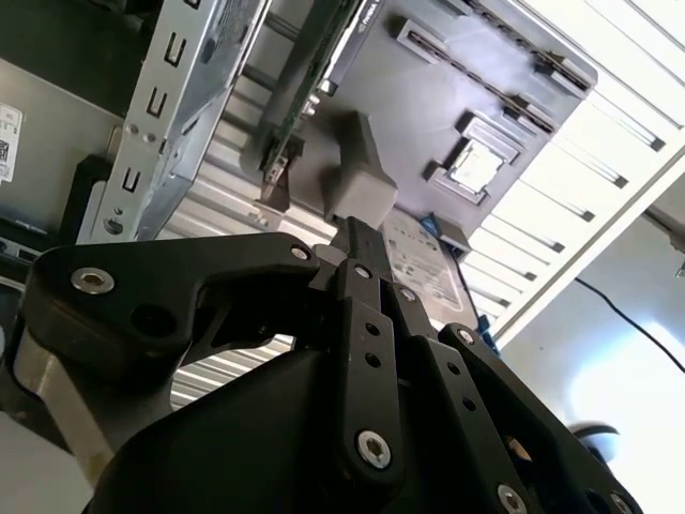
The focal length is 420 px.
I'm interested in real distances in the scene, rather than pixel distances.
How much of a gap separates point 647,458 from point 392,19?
2.61m

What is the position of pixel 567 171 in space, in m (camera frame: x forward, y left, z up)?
(0.372, -0.200, 0.075)

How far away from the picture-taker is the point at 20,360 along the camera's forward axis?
0.07 metres

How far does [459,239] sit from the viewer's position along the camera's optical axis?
1.198ft

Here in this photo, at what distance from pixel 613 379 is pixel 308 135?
1965 millimetres

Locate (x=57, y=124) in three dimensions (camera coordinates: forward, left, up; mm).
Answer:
(184, 125, 58)

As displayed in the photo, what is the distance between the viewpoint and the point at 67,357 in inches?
2.64

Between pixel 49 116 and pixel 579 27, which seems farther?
pixel 579 27

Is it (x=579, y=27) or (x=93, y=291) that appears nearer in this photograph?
(x=93, y=291)

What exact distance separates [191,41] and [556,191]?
0.34m

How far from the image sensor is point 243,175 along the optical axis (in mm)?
365

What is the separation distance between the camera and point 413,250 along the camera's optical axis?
0.33m

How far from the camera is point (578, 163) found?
0.37m

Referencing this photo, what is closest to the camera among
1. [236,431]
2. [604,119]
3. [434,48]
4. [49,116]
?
[236,431]

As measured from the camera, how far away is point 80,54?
211 millimetres

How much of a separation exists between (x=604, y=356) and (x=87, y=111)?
6.501ft

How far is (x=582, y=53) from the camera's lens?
31.9 centimetres

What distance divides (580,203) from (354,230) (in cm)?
32.6

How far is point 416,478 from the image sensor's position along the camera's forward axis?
7.0 cm

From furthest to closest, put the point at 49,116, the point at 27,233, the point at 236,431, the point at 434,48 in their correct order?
the point at 434,48 > the point at 27,233 > the point at 49,116 > the point at 236,431

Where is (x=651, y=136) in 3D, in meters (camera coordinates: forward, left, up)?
(0.358, -0.265, 0.102)

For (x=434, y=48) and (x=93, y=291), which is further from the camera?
(x=434, y=48)

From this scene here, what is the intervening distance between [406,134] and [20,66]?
0.25 meters
